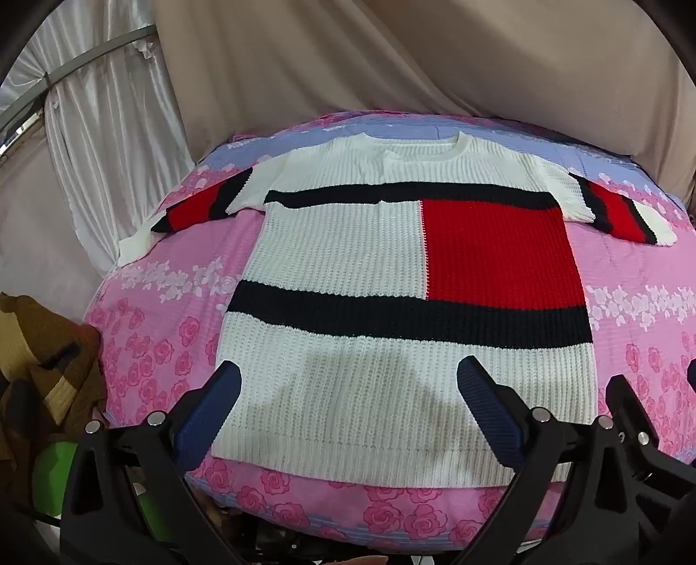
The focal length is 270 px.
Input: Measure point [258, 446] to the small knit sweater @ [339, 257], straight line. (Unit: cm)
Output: About 22.7 centimeters.
